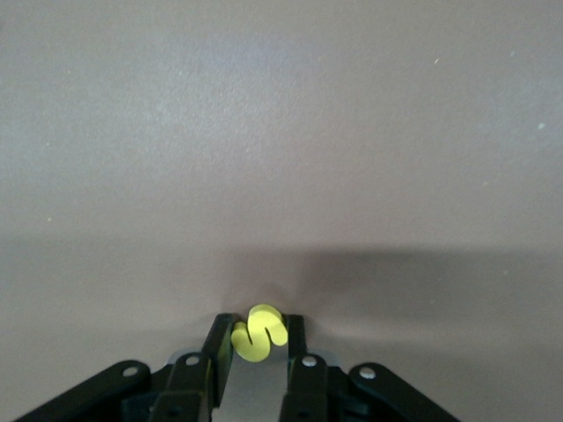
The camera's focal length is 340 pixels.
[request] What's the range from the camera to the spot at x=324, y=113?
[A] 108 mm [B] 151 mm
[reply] B
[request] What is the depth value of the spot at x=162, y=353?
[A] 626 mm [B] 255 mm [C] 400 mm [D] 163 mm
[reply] D
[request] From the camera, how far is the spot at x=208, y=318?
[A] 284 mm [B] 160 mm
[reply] B
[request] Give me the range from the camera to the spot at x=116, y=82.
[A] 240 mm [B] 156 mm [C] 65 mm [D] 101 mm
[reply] B
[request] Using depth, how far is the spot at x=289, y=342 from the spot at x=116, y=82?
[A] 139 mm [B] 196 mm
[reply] A
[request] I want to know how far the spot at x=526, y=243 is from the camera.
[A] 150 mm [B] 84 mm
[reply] A
